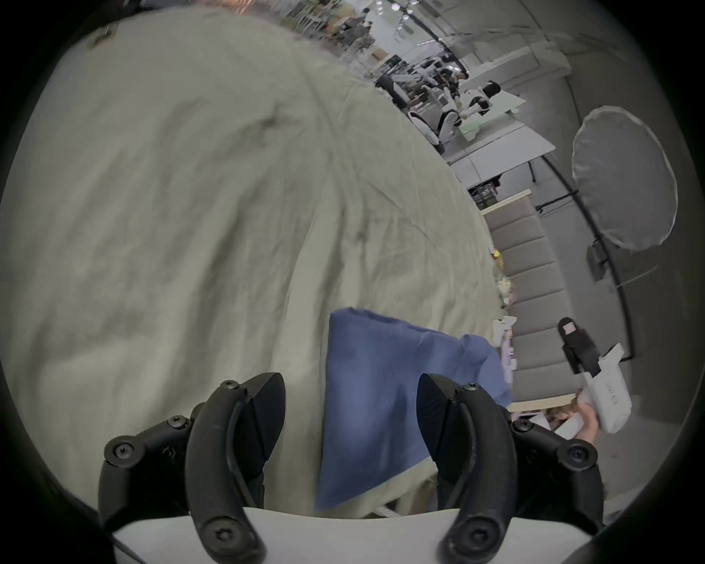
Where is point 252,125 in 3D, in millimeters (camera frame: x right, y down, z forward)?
(-97, -153, 149)

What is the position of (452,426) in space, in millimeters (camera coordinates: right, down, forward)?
(41, 59, 66)

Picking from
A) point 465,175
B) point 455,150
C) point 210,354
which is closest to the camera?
point 210,354

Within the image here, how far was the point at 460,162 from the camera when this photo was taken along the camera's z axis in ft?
9.27

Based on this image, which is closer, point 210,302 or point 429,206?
point 210,302

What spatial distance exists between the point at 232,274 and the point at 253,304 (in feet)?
0.07

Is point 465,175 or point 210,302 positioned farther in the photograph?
point 465,175

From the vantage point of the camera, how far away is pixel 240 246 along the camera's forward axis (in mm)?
119

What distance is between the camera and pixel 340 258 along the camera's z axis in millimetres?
178

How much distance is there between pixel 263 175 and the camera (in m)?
0.14

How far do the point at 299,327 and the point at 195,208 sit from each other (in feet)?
0.34

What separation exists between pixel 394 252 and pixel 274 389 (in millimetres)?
194

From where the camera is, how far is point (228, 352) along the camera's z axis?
0.10 meters

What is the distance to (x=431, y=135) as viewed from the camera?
218.8cm

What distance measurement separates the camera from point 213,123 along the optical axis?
12.1 centimetres

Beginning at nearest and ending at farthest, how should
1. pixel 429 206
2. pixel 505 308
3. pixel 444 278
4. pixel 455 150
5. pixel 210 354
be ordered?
pixel 210 354 < pixel 444 278 < pixel 429 206 < pixel 505 308 < pixel 455 150

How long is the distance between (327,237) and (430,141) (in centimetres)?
290.8

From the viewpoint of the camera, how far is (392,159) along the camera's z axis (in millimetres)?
346

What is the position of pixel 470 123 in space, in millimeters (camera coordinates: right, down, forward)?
(2035, -2763, 2537)

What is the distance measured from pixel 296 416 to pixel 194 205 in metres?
0.15

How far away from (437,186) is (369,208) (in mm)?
404

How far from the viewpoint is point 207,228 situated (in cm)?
10.6

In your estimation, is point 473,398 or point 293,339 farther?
point 293,339
